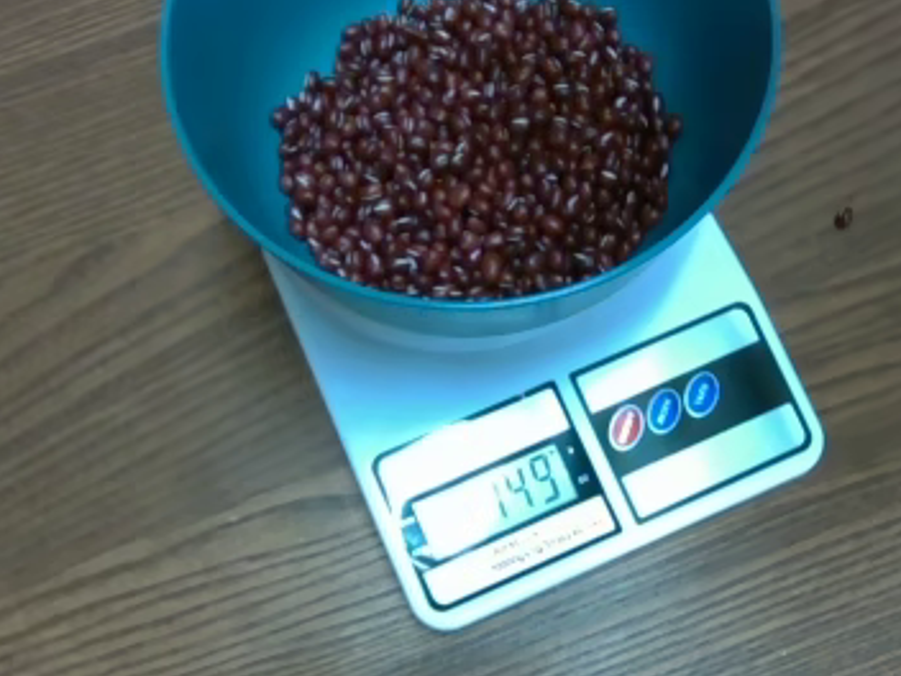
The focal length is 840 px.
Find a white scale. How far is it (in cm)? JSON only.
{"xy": [551, 441], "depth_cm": 28.1}
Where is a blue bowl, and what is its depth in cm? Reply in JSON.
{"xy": [249, 39], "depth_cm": 25.9}
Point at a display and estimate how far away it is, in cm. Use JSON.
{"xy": [510, 492], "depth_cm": 27.9}
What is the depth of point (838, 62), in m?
0.34
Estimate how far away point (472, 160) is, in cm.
26.5
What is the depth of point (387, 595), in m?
0.29
